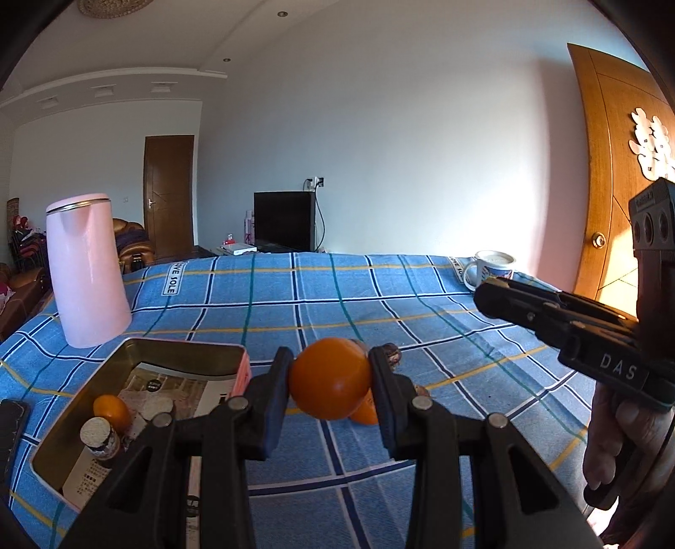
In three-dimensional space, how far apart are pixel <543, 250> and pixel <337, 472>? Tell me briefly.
About 1.26 m.
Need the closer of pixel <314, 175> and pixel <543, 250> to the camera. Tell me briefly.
Pixel <543, 250>, I think.
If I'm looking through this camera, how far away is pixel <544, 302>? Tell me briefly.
I'd estimate 0.10 m.
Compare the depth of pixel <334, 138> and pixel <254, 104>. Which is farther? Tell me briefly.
Pixel <254, 104> is further away.
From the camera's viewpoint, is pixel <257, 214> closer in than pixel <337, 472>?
no
